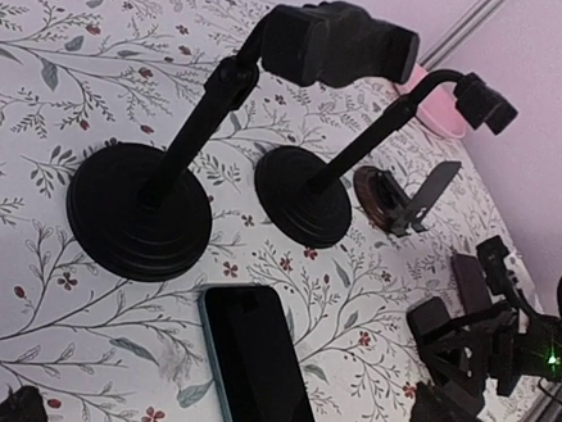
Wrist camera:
[request] What's the range from the camera to the spot at pixel column 440, row 289? Use cm. A rough figure will do. Answer in a sentence.
[reply] The z-distance from the camera to the spot at pixel column 440, row 289 is 51 centimeters.
[request] Which sits in front relative to the camera, the spot at pixel column 413, row 175 or the spot at pixel column 359, row 191? Answer in a sentence.
[reply] Of the spot at pixel column 413, row 175 and the spot at pixel column 359, row 191, the camera is closer to the spot at pixel column 359, row 191.
[request] is the spot at pixel column 561, row 16 more distant from the lens than the spot at pixel column 69, row 298
Write 1 for yes and 0 for no.
[reply] 1
